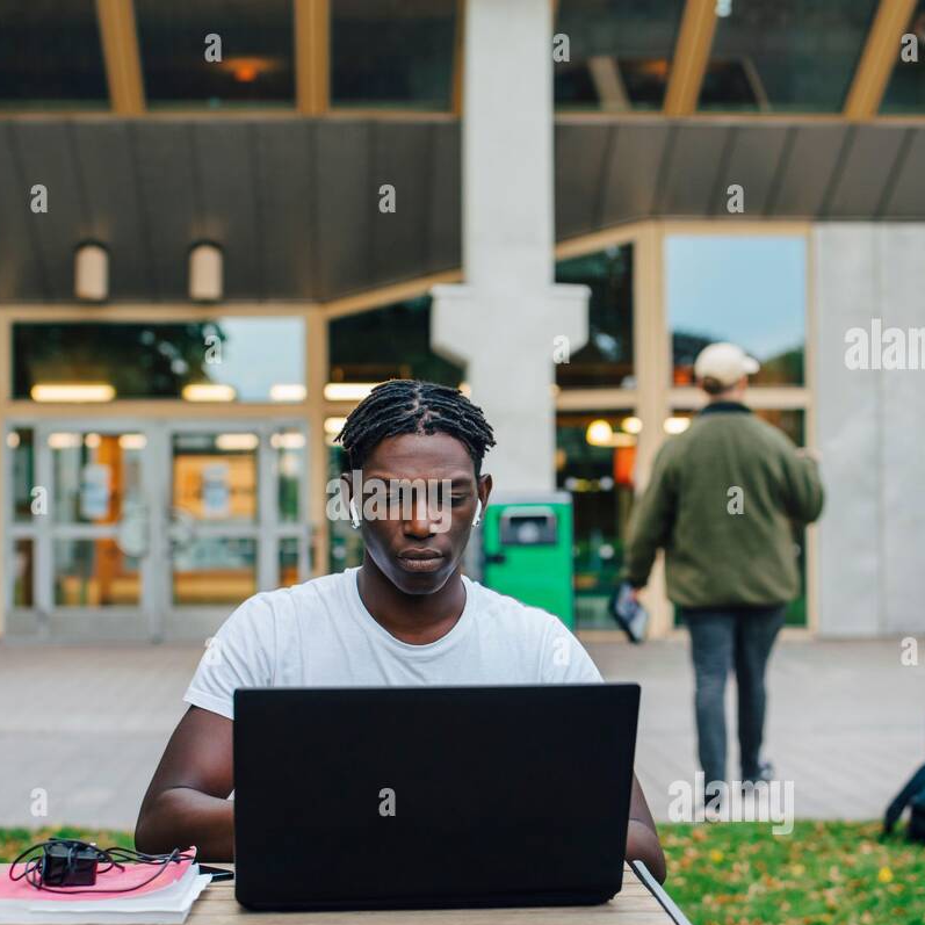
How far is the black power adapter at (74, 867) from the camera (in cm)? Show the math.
Endpoints: (39, 860), (101, 860)
Actual span: about 8.5 cm
Apparent span = 101 - 39 = 62 px
Focal length: about 1240 px
Depth = focal length * actual span / apparent span = 1240 * 8.5 / 62 = 170.0 cm
